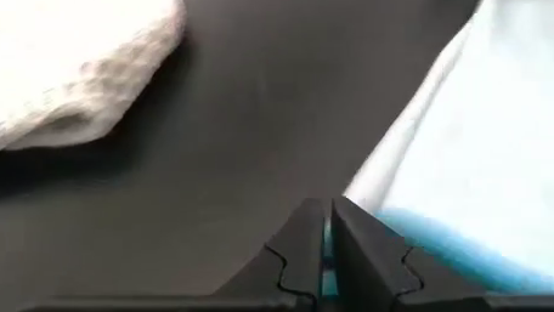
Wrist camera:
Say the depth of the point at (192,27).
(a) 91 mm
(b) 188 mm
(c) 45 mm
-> b
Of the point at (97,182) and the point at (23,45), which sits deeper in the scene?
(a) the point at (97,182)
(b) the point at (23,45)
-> b
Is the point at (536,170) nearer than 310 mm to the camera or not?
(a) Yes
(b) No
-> a
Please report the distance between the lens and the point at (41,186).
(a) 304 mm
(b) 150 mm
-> b
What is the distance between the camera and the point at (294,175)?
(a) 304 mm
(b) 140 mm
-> b
